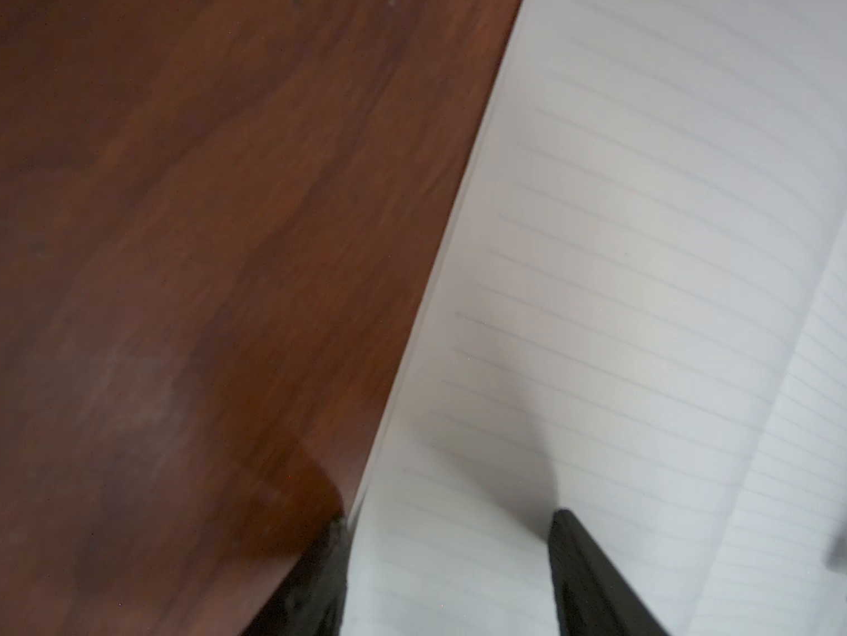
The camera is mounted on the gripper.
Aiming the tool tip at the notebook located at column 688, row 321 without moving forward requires 2.4 inches to the right and 1.6 inches up.
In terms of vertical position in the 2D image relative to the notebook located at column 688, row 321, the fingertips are further down.
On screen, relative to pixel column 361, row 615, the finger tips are higher.
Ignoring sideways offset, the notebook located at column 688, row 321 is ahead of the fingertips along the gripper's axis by 1.0 inches.
